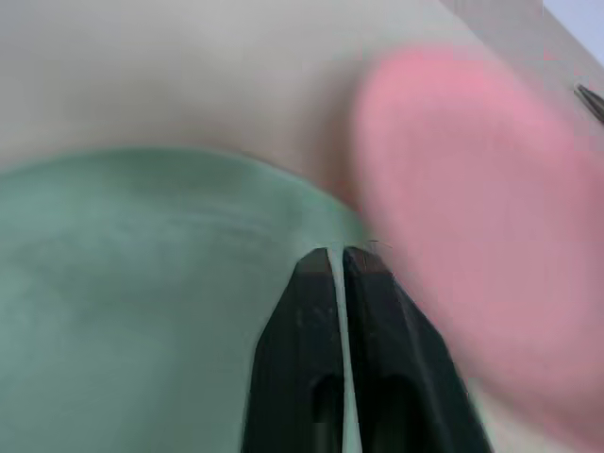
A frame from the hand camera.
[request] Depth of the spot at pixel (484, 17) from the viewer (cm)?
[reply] It's roughly 33.0 cm from the lens.
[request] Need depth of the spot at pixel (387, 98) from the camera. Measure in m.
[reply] Approximately 0.198 m.
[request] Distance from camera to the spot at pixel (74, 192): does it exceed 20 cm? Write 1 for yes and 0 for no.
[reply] 0
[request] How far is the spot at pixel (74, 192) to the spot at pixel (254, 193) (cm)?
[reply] roughly 5.7 cm
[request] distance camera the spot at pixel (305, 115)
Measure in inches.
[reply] Estimated at 6.7 in.
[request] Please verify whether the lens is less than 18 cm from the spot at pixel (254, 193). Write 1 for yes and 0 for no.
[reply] 1
